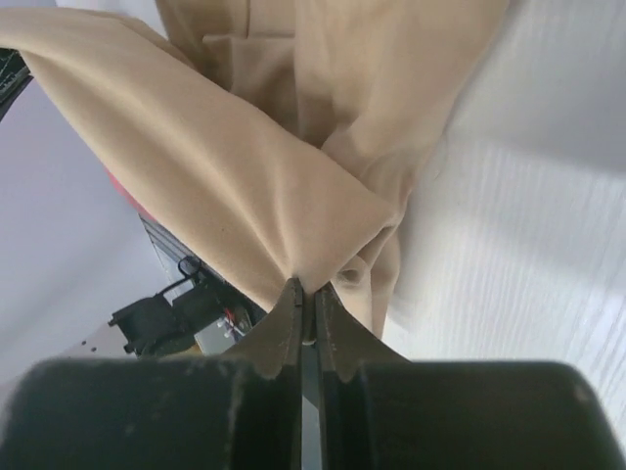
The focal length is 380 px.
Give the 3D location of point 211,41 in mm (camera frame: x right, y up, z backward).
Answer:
(-69, 133, -254)

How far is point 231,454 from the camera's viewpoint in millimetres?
30

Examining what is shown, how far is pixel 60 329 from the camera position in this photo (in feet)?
2.481

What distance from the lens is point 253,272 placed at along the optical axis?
16.2cm

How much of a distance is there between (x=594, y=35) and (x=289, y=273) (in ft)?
0.426

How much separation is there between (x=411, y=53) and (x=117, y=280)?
2.667 ft

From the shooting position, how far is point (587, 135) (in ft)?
0.448

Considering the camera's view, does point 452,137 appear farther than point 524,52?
Yes

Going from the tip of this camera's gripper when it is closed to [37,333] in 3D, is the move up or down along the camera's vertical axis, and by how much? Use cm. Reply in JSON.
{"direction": "down", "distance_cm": 16.2}

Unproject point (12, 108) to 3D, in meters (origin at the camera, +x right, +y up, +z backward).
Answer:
(-0.476, 0.208, -0.596)

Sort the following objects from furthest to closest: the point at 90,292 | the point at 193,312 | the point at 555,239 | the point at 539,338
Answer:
the point at 90,292 → the point at 193,312 → the point at 539,338 → the point at 555,239

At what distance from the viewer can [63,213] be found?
69.4 cm

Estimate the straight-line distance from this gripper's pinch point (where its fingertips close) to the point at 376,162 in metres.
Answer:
0.069

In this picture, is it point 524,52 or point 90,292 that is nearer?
point 524,52

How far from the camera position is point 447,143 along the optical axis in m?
0.181

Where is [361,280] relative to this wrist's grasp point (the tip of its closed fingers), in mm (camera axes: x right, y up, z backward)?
(22, 0, -19)

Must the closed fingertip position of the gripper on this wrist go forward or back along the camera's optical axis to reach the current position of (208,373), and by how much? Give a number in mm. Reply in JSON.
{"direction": "back", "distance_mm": 116}

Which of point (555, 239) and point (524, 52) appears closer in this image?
point (524, 52)

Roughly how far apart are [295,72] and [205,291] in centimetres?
42.6

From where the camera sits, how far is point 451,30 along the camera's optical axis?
14.2 cm

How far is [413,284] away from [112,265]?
72.5cm

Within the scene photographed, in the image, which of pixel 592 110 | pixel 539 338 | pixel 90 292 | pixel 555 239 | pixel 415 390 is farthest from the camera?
pixel 90 292

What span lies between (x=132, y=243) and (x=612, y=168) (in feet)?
2.713

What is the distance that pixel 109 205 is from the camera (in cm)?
74.3

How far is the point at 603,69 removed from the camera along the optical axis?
4.91 inches

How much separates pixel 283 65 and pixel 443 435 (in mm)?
230

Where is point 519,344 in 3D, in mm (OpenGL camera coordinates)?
(111, -56, -204)
